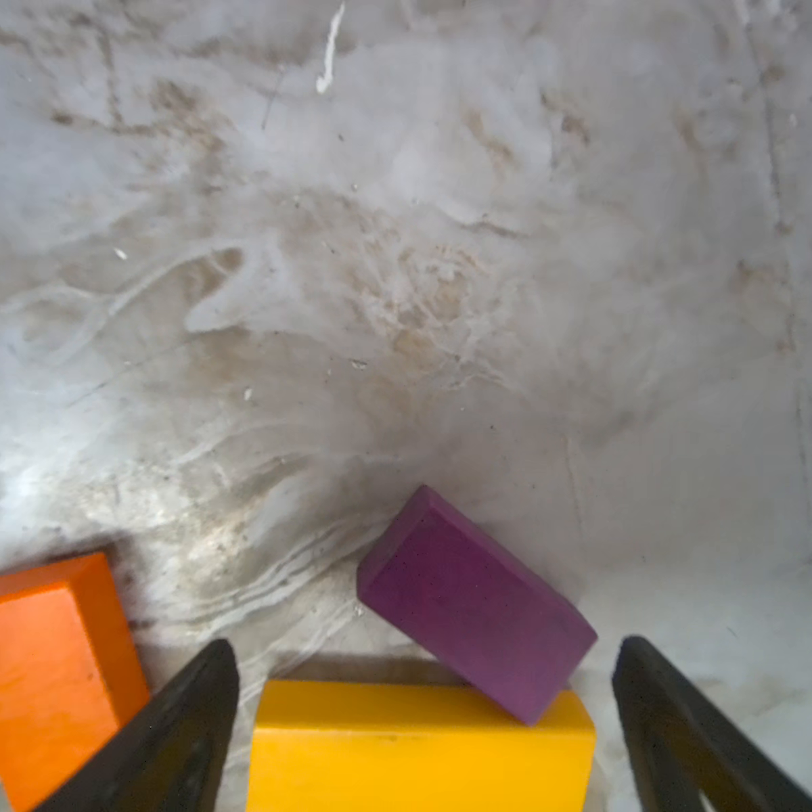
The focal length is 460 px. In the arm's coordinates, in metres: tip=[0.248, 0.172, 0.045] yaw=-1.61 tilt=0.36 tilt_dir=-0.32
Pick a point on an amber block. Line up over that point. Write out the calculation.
Amber block: at (423, 746)
Where the gripper would land: (425, 617)
Gap right in the image ≈ 0.000 m
Gap up in the image ≈ -0.034 m
Image right, in the arm's axes = (cos(yaw), sin(yaw)) = (cos(-1.61), sin(-1.61)) = (-0.039, -0.999)
Image up, in the arm's axes = (-sin(yaw), cos(yaw)) = (0.999, -0.039)
Move = gap right × image right + gap up × image up = 0.000 × (-0.039, -0.999) + (-0.034) × (0.999, -0.039) = (-0.034, 0.001) m
Goal = tip + move = (0.248, 0.172) + (-0.034, 0.001) = (0.214, 0.173) m
Distance to move = √((-0.034)² + 0.001²) = 0.034 m
Already lined up (within 0.02 m)? 0.034 ≥ 0.02, so no
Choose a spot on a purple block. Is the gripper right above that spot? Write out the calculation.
Purple block: at (474, 603)
Where the gripper would land: (425, 617)
Gap right in the image ≈ 0.013 m
Gap up in the image ≈ 0.003 m
Image right, in the arm's axes = (cos(yaw), sin(yaw)) = (cos(-1.61), sin(-1.61)) = (-0.039, -0.999)
Image up, in the arm's axes = (-sin(yaw), cos(yaw)) = (0.999, -0.039)
Move = gap right × image right + gap up × image up = 0.013 × (-0.039, -0.999) + 0.003 × (0.999, -0.039) = (0.002, -0.013) m
Goal = tip + move = (0.248, 0.172) + (0.002, -0.013) = (0.250, 0.159) m
Distance to move = √(0.002² + (-0.013)²) = 0.013 m
Lined up (within 0.02 m)? 0.013 < 0.02, so yes
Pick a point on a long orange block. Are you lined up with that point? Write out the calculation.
Long orange block: at (40, 668)
Where the gripper would land: (425, 617)
Gap right in the image ≈ -0.086 m
Gap up in the image ≈ -0.006 m
Image right, in the arm's axes = (cos(yaw), sin(yaw)) = (cos(-1.61), sin(-1.61)) = (-0.039, -0.999)
Image up, in the arm's axes = (-sin(yaw), cos(yaw)) = (0.999, -0.039)
Move = gap right × image right + gap up × image up = -0.086 × (-0.039, -0.999) + (-0.006) × (0.999, -0.039) = (-0.003, 0.086) m
Goal = tip + move = (0.248, 0.172) + (-0.003, 0.086) = (0.245, 0.258) m
Distance to move = √((-0.003)² + 0.086²) = 0.086 m
Lined up (within 0.02 m)? 0.086 ≥ 0.02, so no
